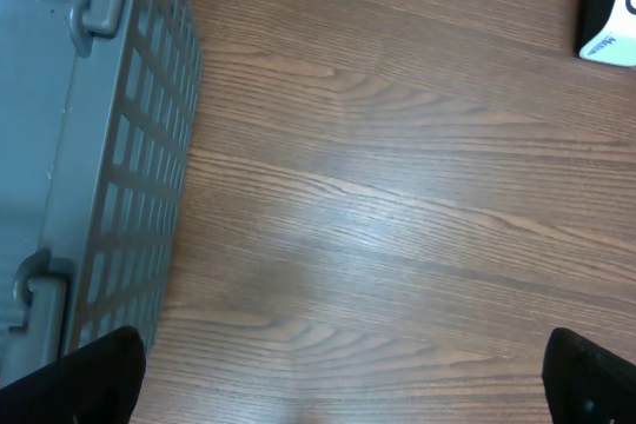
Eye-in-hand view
[request] Does the ray from the fingers go within 4.8 cm of the grey plastic basket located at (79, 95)?
(1) No
(2) Yes
[reply] (1) No
[request] So how far away from us is the grey plastic basket in this picture?
(1) 15.9 cm
(2) 23.4 cm
[reply] (1) 15.9 cm
